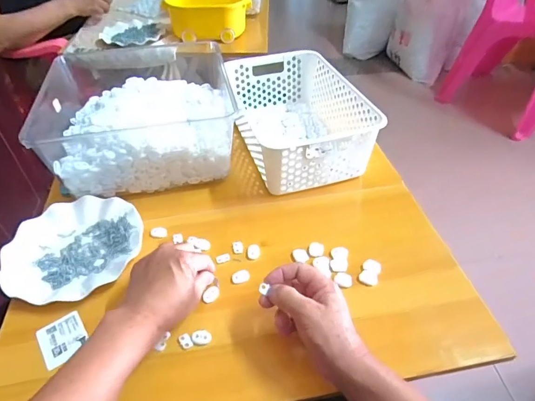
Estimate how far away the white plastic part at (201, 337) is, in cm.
44.3
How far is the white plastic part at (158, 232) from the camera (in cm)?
56.7
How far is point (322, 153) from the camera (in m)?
0.637
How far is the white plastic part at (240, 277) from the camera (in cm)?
50.5
